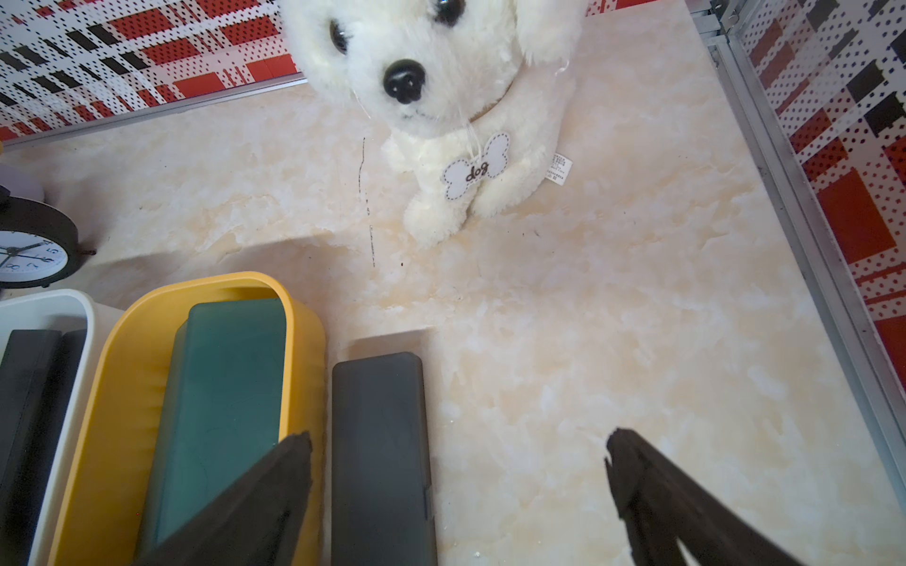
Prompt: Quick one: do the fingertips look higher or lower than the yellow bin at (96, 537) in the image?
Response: higher

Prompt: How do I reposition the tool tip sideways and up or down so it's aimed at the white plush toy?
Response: left 0.0 in, up 4.0 in

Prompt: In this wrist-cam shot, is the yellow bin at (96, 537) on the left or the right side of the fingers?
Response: left

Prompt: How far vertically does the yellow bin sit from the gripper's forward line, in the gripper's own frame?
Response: down 6.5 in

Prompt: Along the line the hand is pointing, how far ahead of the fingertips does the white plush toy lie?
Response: 4.1 in

